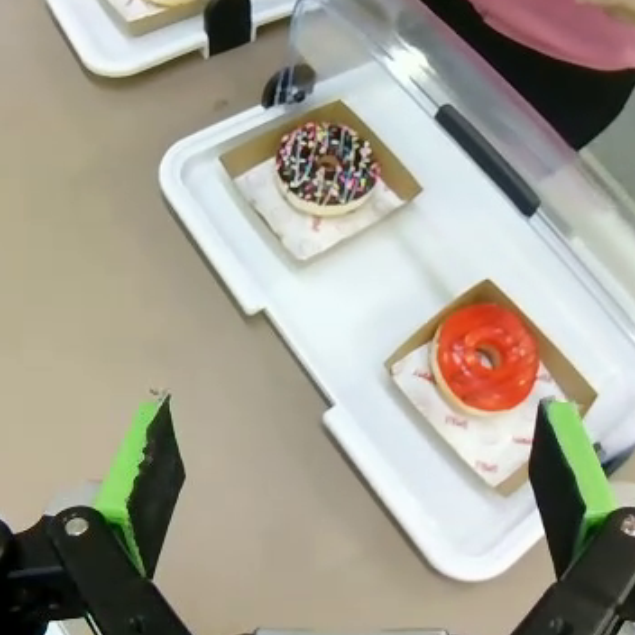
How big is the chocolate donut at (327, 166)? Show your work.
Real size: about 9.3 cm
Opposite edges: (276, 169), (379, 169)
Size in pixels = 379 - 276 = 103 px
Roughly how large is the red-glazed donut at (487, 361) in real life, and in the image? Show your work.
Real size: about 9.2 cm
Opposite edges: (485, 303), (485, 414)
Size in pixels = 414 - 303 = 111 px
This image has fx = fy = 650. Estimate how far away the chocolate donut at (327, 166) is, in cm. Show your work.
Depth = focal length * real size / size in pixels = 650 * 9.3 / 103 = 58.7 cm
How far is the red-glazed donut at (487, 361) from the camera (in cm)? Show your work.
Depth = focal length * real size / size in pixels = 650 * 9.2 / 111 = 53.9 cm
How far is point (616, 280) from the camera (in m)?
0.38
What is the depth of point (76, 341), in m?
0.50
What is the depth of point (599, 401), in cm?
54.2
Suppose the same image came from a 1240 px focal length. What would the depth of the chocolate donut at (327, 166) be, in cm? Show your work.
Depth = focal length * real size / size in pixels = 1240 * 9.3 / 103 = 112.0 cm
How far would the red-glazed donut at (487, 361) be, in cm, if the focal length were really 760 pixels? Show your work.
Depth = focal length * real size / size in pixels = 760 * 9.2 / 111 = 63.0 cm
